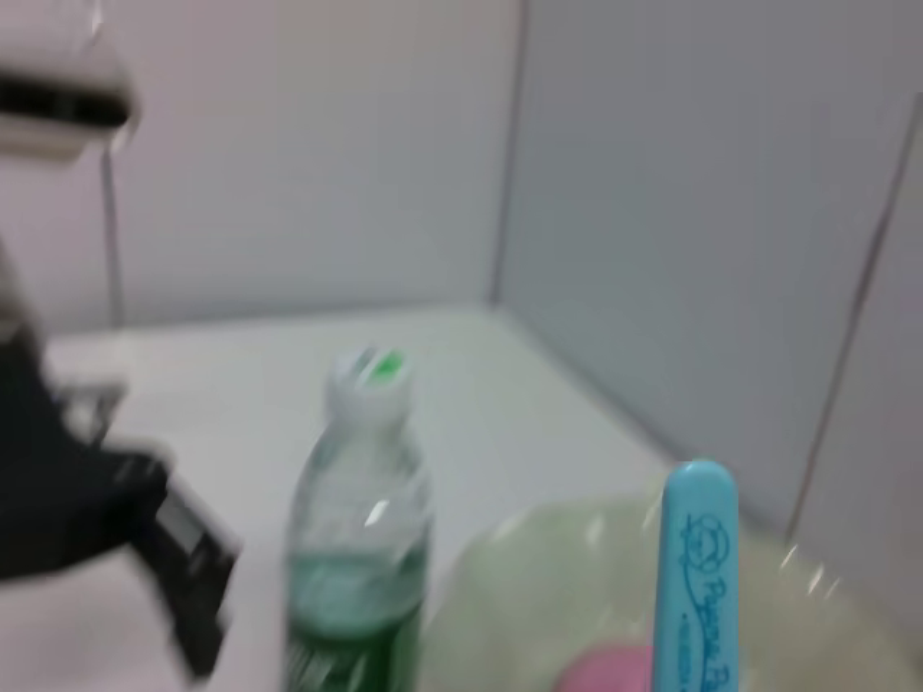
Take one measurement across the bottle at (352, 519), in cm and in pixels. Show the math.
Actual size: about 5.5 cm
Edge pixels: (292, 519), (430, 521)
Apparent size = sqrt((430 - 292)^2 + (521 - 519)^2) = 138 px
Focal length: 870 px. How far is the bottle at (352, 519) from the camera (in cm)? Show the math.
Depth = focal length * actual size / apparent size = 870 * 5.5 / 138 = 34.7 cm
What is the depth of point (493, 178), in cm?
84.6
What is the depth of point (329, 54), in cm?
75.0
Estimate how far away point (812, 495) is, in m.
0.528
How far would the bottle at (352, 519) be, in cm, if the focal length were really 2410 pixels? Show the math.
Depth = focal length * actual size / apparent size = 2410 * 5.5 / 138 = 96.1 cm
